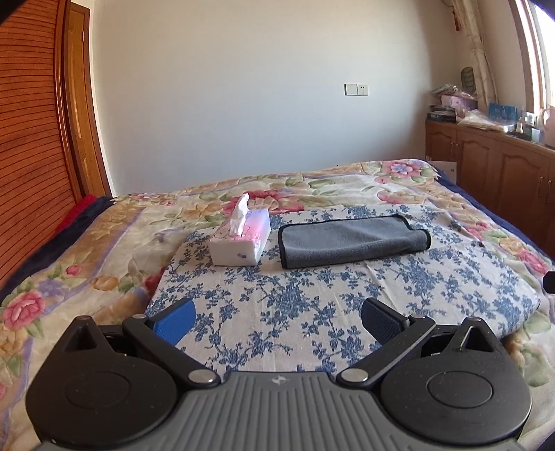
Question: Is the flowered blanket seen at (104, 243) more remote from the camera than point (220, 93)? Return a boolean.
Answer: False

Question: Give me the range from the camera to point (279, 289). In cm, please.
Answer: 40.3

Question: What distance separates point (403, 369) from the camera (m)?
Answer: 0.060

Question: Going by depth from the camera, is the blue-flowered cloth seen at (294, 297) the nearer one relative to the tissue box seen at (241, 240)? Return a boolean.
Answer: True

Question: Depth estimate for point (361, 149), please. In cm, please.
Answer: 171.9

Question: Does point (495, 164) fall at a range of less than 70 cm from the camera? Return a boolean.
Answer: False

